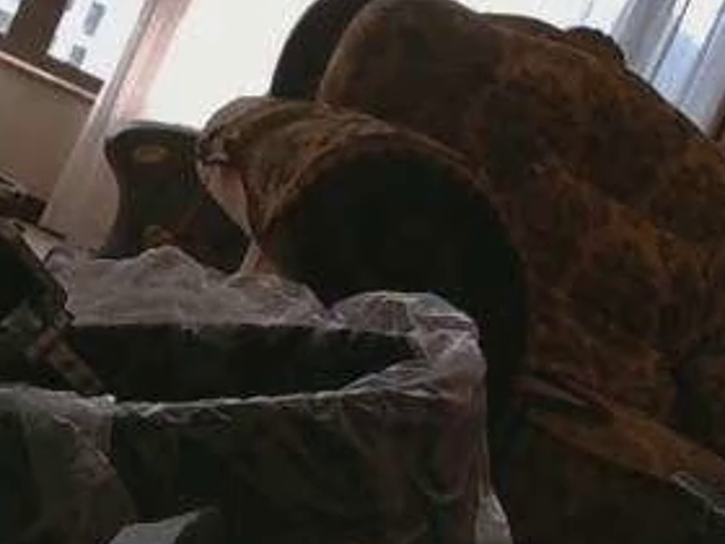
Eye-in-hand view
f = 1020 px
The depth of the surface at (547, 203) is 166 centimeters.
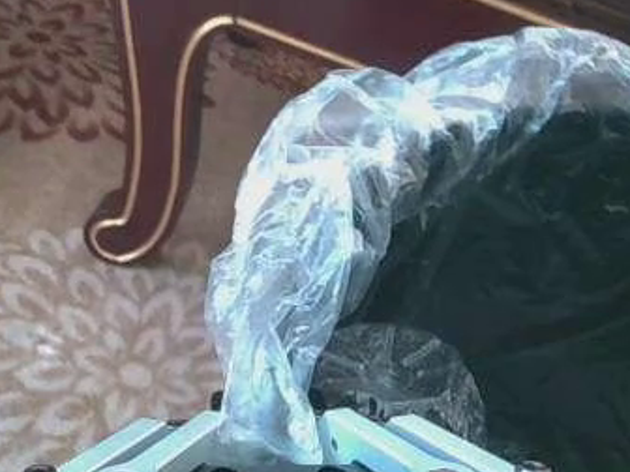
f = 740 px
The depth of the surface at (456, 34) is 62 centimeters.
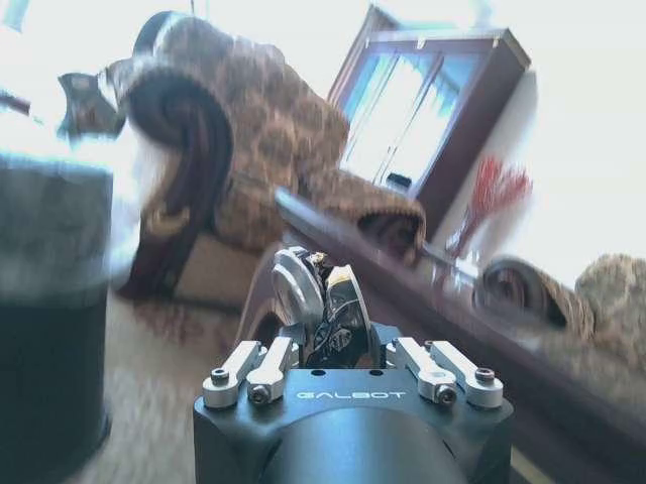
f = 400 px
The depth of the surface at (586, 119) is 253 centimeters.
